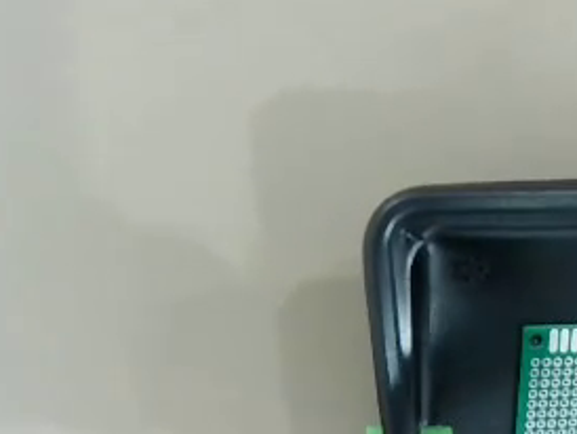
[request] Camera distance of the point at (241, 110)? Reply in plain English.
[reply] About 6.0 inches from the camera.
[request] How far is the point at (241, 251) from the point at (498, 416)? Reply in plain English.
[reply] Straight line: 2.6 inches.
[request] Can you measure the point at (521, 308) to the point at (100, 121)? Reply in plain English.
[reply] About 3.8 inches, straight-line.
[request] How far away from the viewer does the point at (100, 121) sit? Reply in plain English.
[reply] Somewhere near 6.1 inches.
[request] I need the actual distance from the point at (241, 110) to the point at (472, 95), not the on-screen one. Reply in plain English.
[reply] It's about 1.8 inches.
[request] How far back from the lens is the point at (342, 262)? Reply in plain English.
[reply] 6.2 inches or so.
